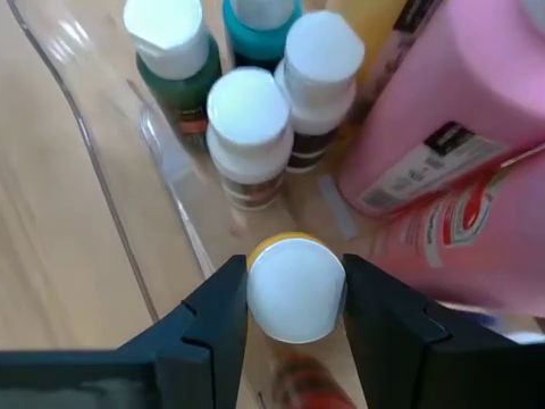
Comparing pixel column 217, row 31 and pixel column 262, row 286, the smaller distance from the camera belongs to pixel column 262, row 286.
A string stretched from pixel column 217, row 31 to pixel column 353, row 61 would measure 5.8 inches.
The picture puts pixel column 353, row 61 at a depth of 4.8 inches.
Measured point to point, pixel column 350, row 357 and pixel column 83, row 135 are 8.0 inches apart.
The depth at pixel column 350, row 357 is 8.0 inches.
Seen from the camera, pixel column 340, row 369 lies at a depth of 7.9 inches.
Pixel column 83, row 135 lies at roughly 8.7 inches from the camera.
Relative to the camera, pixel column 312, row 152 sits at a depth of 7.1 inches.
